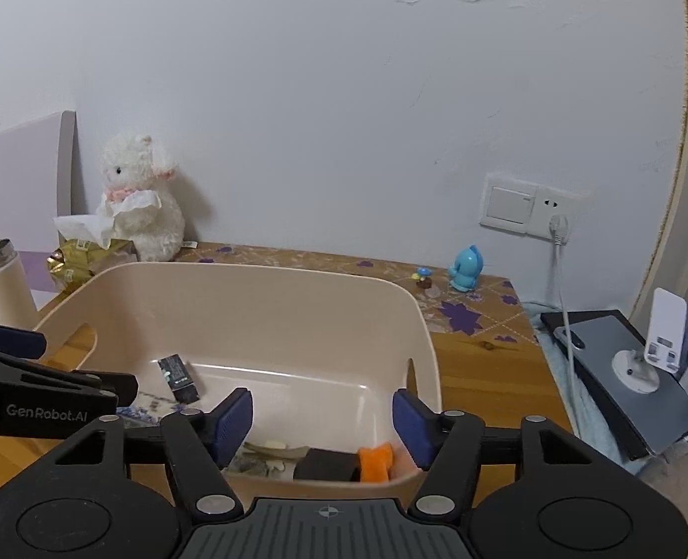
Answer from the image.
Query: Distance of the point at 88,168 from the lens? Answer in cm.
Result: That's 62.3 centimeters.
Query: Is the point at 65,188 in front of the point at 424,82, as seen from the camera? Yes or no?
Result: no
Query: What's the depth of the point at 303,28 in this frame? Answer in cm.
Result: Maybe 48.2 centimeters.
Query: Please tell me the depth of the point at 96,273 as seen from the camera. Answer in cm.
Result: It's about 44.9 centimeters away.
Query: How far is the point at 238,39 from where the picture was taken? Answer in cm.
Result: Estimated at 49.5 centimeters.
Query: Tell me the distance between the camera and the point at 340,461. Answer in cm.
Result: 24.9 centimeters from the camera.
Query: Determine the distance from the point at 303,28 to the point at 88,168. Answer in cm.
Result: My estimate is 51.4 centimeters.
